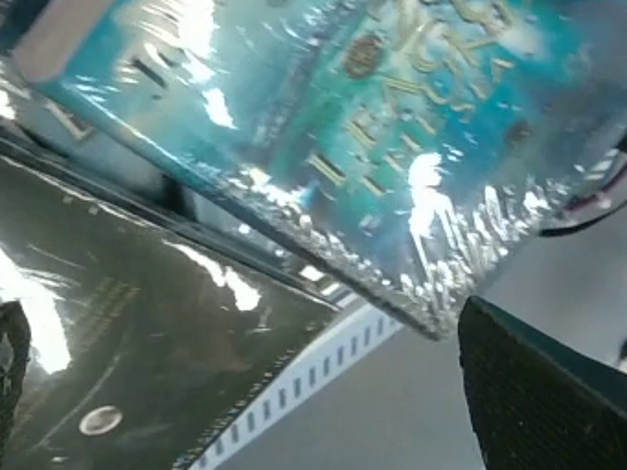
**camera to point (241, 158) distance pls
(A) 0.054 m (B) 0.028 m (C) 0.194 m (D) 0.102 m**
(C)

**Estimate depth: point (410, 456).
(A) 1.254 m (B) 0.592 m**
(B)

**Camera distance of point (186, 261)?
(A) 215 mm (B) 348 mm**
(A)

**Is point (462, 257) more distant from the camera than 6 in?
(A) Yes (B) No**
(A)

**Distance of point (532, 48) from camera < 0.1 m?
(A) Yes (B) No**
(B)

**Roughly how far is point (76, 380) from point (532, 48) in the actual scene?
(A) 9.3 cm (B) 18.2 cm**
(B)

